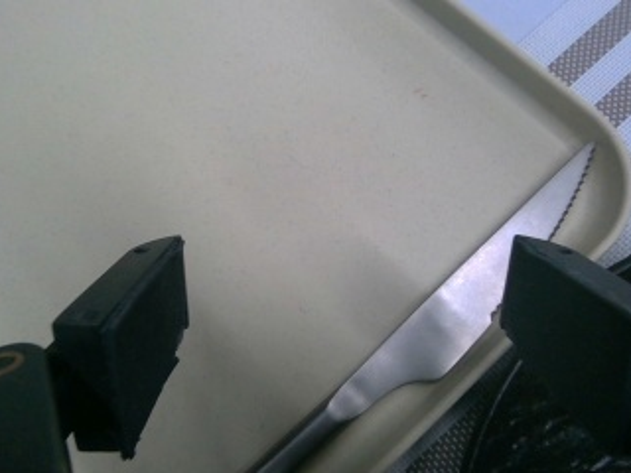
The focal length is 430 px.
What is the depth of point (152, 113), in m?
0.174
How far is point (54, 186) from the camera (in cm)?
17.2
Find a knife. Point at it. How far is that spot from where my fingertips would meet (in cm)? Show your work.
Where the fingertips would meet: at (338, 261), depth ~ 11.2 cm
Knife: at (464, 300), depth ~ 14.6 cm
Ahead = object depth - fingertip depth = 14.6 - 11.2 = 3.4 cm
Right of the fingertips ~ 4.6 cm
Down from the fingertips ~ 1.5 cm
Straight-line distance = sqrt(ahead**2 + right**2 + down**2) = sqrt(3.4**2 + 4.6**2 + 1.5**2) = 5.9 cm
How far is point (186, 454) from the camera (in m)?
0.147
